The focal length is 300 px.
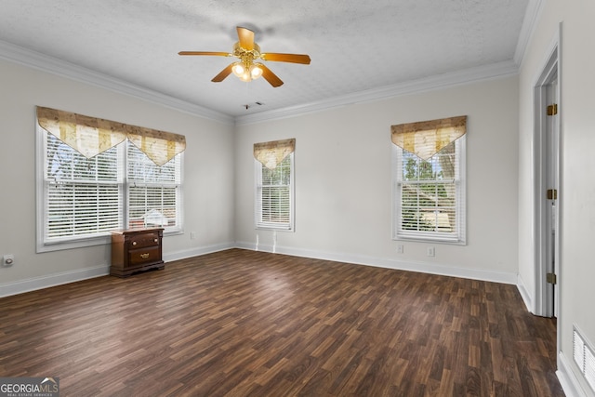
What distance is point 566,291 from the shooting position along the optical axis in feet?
6.19

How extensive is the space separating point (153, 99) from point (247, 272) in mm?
3347

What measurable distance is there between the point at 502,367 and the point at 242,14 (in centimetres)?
366

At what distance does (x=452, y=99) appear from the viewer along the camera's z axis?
4.37 metres

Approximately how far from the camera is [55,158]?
13.0ft

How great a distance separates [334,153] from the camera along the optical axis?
5414mm

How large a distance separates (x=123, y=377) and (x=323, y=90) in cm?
457

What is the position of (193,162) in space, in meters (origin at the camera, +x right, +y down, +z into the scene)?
(-2.03, -0.71, 5.82)

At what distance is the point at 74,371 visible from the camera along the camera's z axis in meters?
1.99

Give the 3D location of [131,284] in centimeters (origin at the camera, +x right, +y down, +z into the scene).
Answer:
(-225, 116, 402)

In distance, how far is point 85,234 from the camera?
426cm

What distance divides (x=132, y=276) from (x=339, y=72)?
4.26m

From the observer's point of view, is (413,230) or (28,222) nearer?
(28,222)

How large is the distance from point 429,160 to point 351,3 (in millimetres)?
2641

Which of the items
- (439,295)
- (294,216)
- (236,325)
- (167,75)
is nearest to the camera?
(236,325)

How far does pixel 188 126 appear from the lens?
571cm

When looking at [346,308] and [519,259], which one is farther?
[519,259]

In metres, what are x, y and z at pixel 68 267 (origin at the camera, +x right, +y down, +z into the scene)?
(-3.15, 0.94, 4.08)

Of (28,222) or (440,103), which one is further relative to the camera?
(440,103)

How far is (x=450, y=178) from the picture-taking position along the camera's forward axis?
4.39 metres

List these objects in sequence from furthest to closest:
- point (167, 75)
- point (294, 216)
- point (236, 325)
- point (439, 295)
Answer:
point (294, 216), point (167, 75), point (439, 295), point (236, 325)

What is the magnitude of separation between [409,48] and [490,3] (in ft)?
3.07

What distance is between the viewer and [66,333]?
8.39 ft
